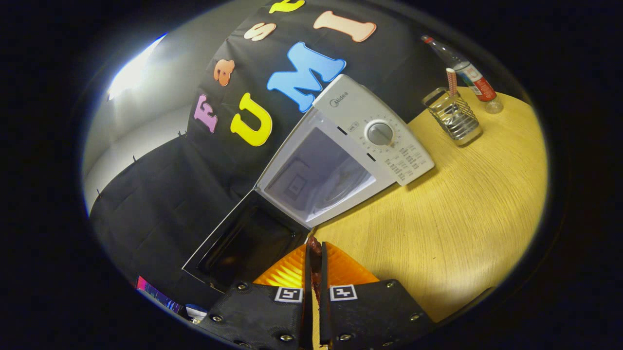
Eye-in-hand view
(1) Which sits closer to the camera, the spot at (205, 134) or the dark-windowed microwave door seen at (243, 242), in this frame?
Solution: The dark-windowed microwave door seen at (243, 242).
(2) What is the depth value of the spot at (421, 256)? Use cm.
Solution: 14.3 cm.
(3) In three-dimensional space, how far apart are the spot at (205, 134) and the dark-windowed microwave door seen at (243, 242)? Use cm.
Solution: 117.5 cm.
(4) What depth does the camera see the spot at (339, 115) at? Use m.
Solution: 0.212 m.
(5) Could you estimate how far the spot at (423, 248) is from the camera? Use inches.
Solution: 5.9 in.
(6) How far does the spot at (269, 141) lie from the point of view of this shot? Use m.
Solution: 0.821 m.
